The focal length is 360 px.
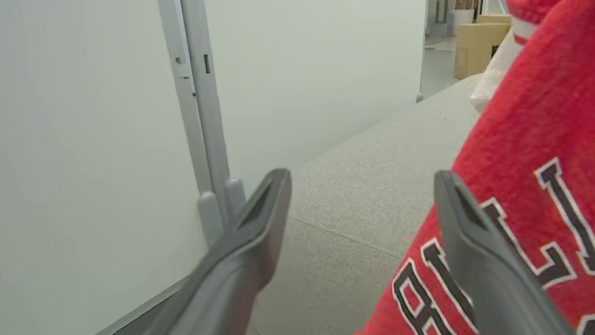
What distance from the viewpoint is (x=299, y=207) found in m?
0.492

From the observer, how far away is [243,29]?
0.736m

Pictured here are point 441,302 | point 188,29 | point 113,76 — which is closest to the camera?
point 441,302

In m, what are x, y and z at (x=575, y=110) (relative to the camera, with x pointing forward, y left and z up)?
(0.134, -0.116, 0.024)

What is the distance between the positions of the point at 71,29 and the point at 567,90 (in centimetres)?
59.8

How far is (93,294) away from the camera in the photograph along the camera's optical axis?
25.19 inches

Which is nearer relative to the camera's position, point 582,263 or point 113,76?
point 582,263

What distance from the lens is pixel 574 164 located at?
0.138m

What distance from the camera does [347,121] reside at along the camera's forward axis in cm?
108.4

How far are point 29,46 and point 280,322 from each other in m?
0.494

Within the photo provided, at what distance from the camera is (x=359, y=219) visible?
1.439ft

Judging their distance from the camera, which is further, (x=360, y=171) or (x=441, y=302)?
(x=360, y=171)

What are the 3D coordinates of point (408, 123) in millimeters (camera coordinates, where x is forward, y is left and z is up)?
(679, -218, 87)

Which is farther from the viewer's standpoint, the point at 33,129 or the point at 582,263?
the point at 33,129

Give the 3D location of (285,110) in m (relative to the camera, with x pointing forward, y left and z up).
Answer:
(0.882, 0.025, 0.139)

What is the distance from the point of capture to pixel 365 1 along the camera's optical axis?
100.5 centimetres

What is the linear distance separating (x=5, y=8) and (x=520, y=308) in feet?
2.007

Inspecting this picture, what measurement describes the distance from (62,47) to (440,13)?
15.615 ft

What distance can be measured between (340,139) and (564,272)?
93.9 centimetres

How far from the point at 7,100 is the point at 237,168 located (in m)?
0.408

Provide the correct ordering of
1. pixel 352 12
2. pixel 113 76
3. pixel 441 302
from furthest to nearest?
pixel 352 12
pixel 113 76
pixel 441 302

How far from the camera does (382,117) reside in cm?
124.1

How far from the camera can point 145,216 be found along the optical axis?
2.230 feet
